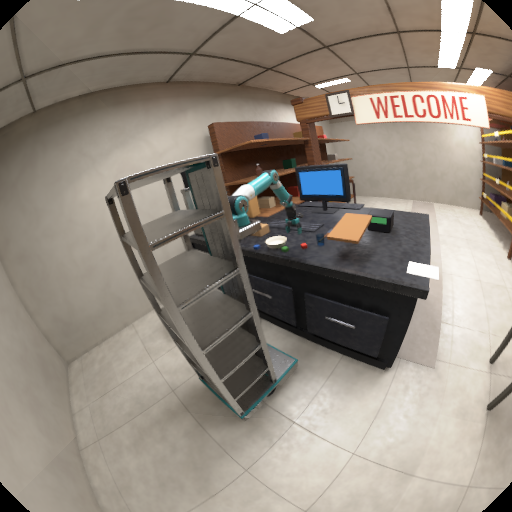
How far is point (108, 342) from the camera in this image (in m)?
2.197

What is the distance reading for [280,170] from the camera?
3.313 meters

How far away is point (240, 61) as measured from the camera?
206.2 cm

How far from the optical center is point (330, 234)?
1307 millimetres

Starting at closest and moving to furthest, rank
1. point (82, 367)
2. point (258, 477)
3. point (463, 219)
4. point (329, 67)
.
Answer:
point (258, 477)
point (82, 367)
point (329, 67)
point (463, 219)

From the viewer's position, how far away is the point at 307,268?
138.5 cm

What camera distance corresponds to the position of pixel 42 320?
1.534 m

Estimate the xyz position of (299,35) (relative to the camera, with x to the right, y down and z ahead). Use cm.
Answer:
(55.0, -278.7, 147.5)

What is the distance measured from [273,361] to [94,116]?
11.328 ft

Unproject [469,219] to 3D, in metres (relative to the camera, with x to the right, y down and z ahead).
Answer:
(5.279, -0.902, 3.056)

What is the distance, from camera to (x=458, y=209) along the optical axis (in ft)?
12.116

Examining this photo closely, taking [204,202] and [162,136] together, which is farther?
[162,136]

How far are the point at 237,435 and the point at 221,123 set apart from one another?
143.44 inches

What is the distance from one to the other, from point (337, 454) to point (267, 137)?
12.062 ft

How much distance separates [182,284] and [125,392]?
5.682 feet

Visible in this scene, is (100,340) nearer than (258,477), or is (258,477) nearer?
(258,477)

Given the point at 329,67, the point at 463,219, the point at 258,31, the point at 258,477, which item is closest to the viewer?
the point at 258,477

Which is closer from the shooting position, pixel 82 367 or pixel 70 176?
pixel 70 176

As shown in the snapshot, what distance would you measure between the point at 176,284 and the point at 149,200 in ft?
7.054

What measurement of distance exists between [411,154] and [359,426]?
21.855 ft

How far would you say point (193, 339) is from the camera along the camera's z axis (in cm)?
77.7

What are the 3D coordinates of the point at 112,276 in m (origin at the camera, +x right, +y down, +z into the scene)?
(-1.916, 0.274, 2.278)

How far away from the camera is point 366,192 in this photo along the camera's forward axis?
6.029m
